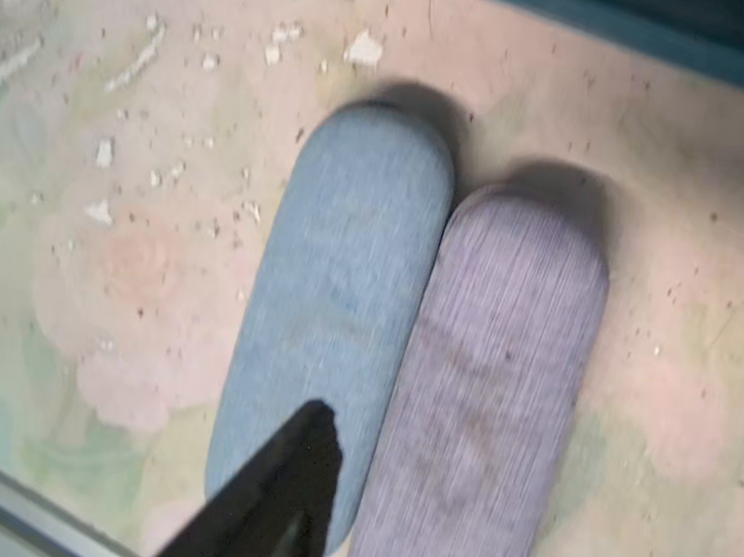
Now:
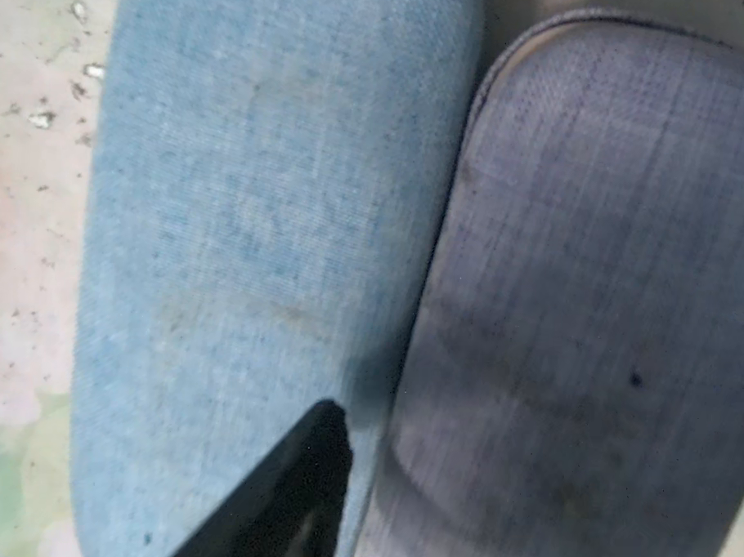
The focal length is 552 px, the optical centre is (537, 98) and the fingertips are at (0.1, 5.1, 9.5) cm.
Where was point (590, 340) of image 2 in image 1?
[488, 337]
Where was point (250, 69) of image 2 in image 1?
[348, 209]
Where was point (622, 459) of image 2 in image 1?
[502, 399]
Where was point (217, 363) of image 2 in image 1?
[309, 356]
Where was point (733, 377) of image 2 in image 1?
[553, 358]
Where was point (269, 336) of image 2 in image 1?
[338, 341]
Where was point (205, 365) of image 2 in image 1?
[303, 358]
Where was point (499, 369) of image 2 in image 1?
[447, 353]
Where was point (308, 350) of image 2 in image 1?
[356, 350]
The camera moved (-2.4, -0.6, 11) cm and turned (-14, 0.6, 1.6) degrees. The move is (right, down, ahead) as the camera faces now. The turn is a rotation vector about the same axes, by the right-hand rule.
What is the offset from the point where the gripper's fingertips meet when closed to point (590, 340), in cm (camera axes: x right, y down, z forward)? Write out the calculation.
In image 1: (488, 337)
Lens distortion: small, but non-square pixels can throw off triangulation
Depth ≈ 8.4 cm
Right of the camera ≈ 0.8 cm
Down from the camera ≈ 3.4 cm
Offset = (right, down, depth) - fingertips = (0.8, 3.4, 8.4) - (0.1, 5.1, 9.5) = (0.7, -1.7, -1.1) cm
Between the fingers? no
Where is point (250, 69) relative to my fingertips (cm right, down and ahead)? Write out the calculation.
In image 1: (348, 209)
Lens distortion: small
Without the rotation = (348, 209) rotated by (14, -0.6, -1.6) degrees = (347, 78)
Parallax in x = 347 - 250 = 97 px
Pixels from centre = 347 - 537 = -190 px
Depth = (focal length × move right - pixels from centre × move ahead) / parallax = (552 × (-2.4) - (-190) × 11) / 97 = (-1324.8 - (-2090)) / 97 = 765.2 / 97 = 7.9 cm
Right of the camera = (x - centre x) × depth / focal length = (250 - 537) × 7.9 / 552 = -4.1 cm
Down from the camera = (y - centre y) × depth / focal length = (69 - 98) × 7.9 / 552 = -0.4 cm
Offset = (right, down, depth) - fingertips = (-4.1, -0.4, 7.9) - (0.1, 5.1, 9.5) = (-4.2, -5.5, -1.6) cm
Between the fingers? no
